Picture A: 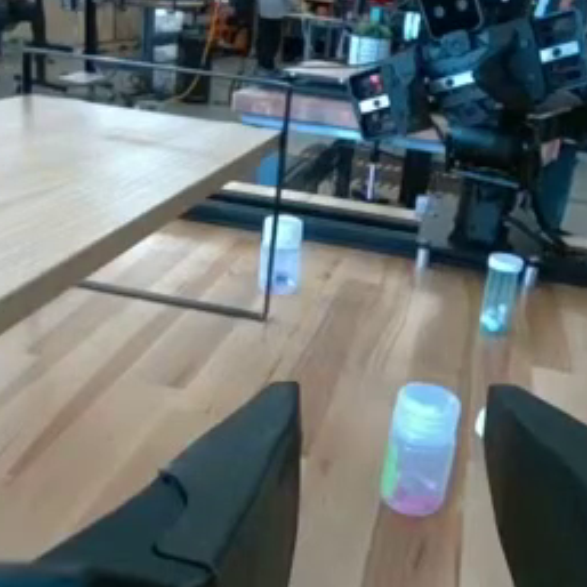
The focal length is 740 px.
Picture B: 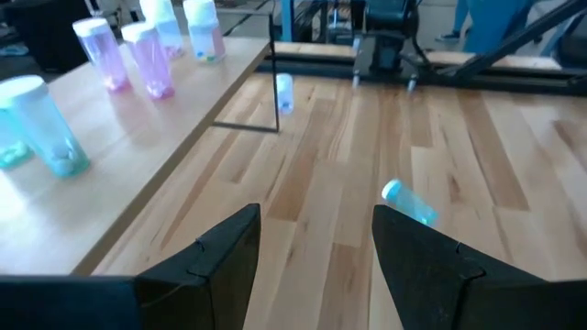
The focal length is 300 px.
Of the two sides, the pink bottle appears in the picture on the left.
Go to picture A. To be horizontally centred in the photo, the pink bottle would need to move left.
